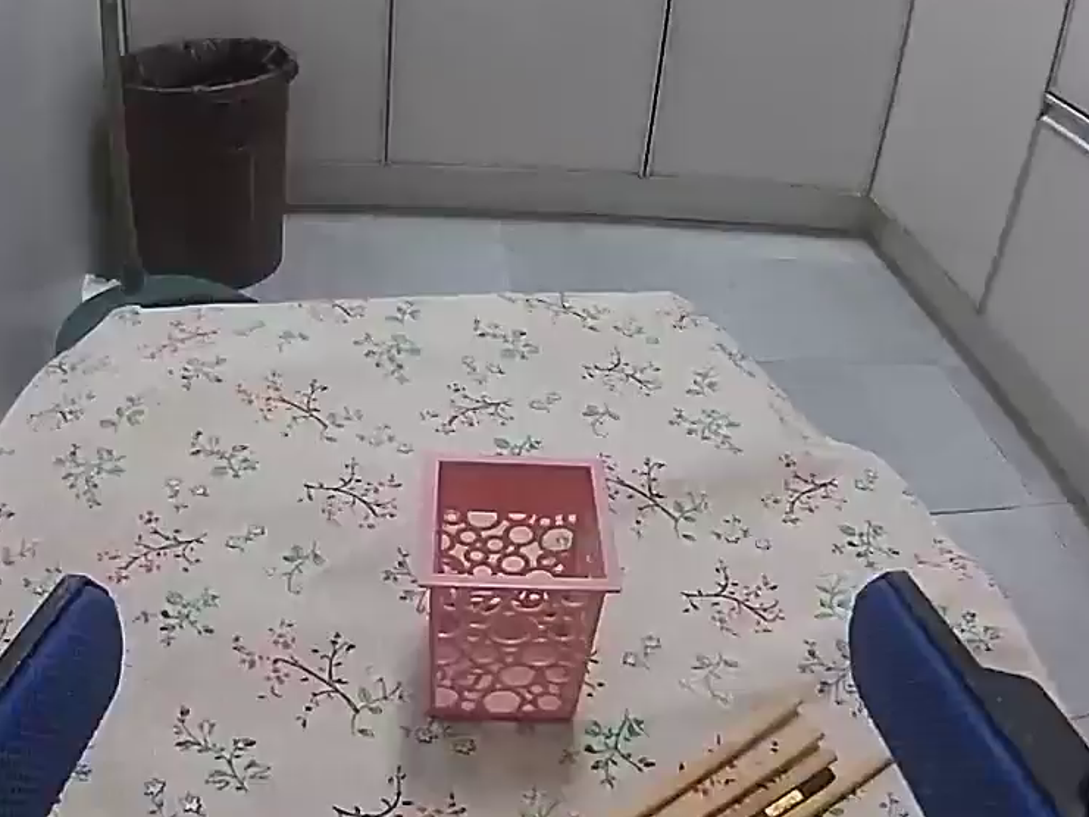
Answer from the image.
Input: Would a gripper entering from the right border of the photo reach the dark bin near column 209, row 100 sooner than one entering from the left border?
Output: no
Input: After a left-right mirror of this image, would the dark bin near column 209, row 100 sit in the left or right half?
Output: right
